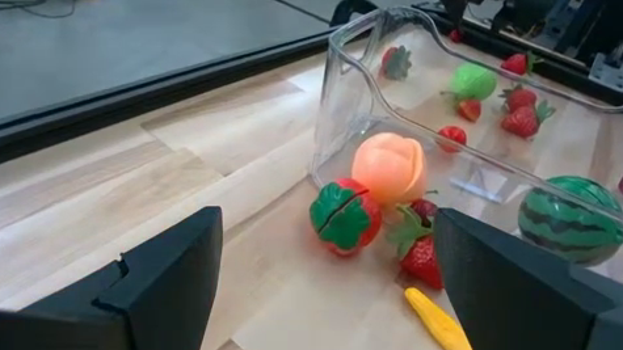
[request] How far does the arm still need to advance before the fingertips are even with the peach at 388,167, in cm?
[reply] 16.2
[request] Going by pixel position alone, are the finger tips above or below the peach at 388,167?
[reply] below
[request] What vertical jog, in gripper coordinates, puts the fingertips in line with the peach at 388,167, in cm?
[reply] down 4.9
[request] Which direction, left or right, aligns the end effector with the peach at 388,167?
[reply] right
